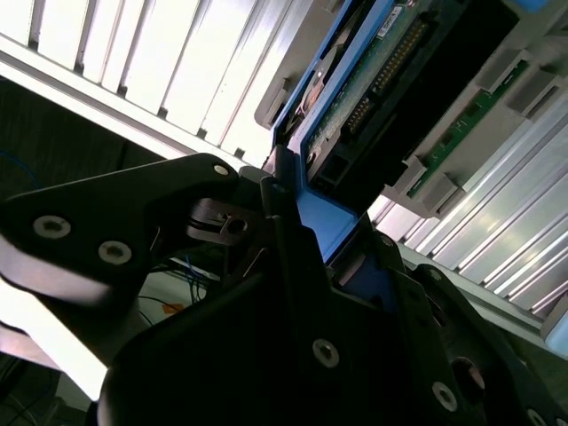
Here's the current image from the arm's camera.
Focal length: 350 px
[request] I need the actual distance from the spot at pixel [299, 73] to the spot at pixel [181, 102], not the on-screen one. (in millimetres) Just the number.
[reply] 111
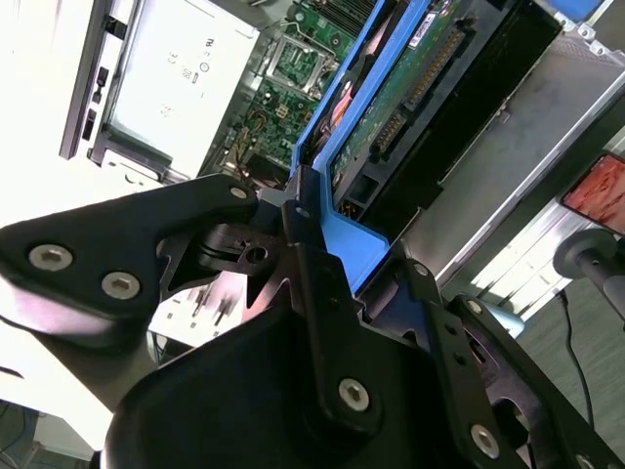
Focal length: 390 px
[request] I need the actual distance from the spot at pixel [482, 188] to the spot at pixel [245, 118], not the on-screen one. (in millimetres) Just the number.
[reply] 262
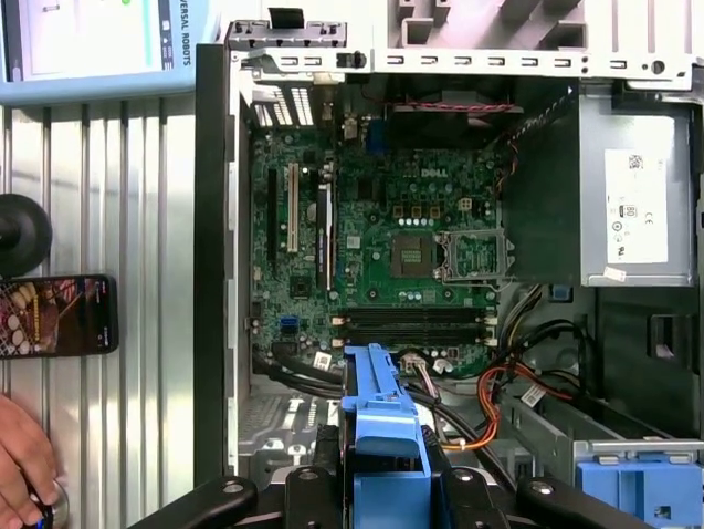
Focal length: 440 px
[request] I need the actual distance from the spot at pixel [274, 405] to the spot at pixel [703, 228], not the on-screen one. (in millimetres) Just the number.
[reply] 358
